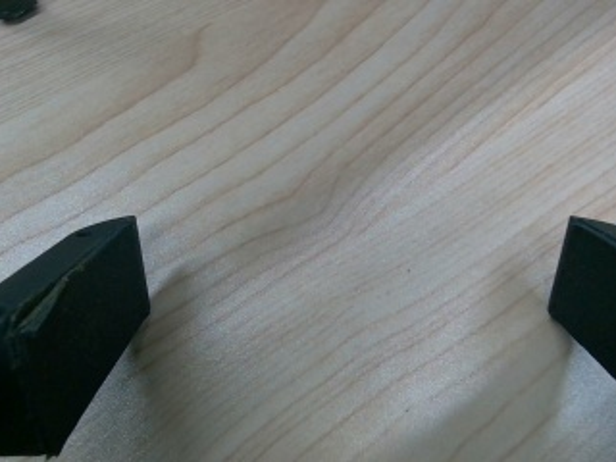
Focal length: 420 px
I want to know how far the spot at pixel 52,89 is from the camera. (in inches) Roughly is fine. That's 7in.
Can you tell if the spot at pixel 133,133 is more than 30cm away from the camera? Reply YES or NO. NO
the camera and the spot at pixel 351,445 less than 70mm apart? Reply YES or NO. NO
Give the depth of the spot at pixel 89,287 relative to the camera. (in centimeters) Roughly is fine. Its depth is about 8cm.
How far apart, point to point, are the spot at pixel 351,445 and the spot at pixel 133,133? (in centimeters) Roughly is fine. approx 13cm
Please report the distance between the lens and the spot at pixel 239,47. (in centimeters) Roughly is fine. 17cm.
